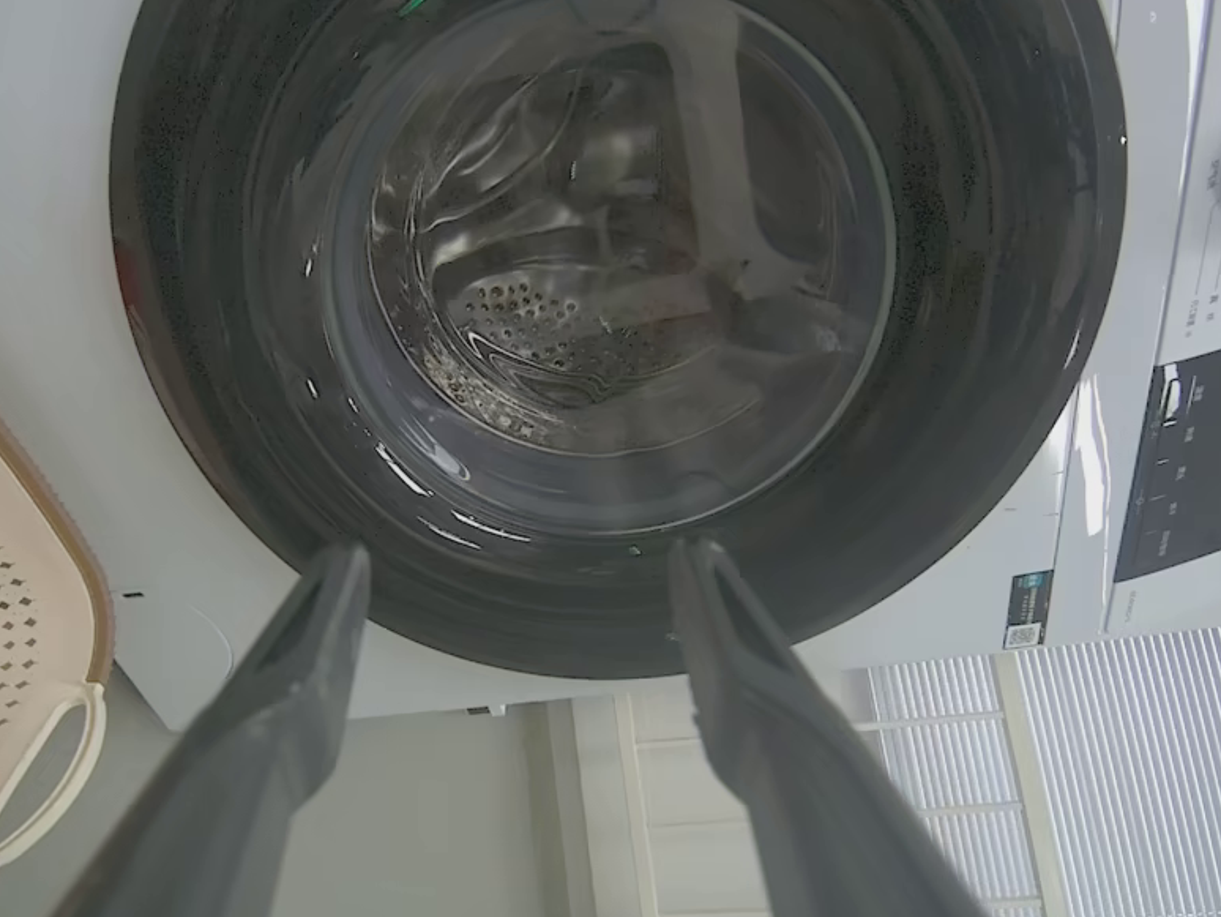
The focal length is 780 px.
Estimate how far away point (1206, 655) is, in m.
1.78
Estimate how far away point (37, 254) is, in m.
0.43
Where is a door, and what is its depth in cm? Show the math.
Location: (997, 286)
Edges: (131, 325), (1098, 325)
Size in the image = 1098 − 131 = 967 px
Actual size ≈ 49.1 cm
Depth = focal length × actual size / size in the image = 780 × 49.1 / 967 = 39.6 cm
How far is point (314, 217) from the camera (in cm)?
40.5
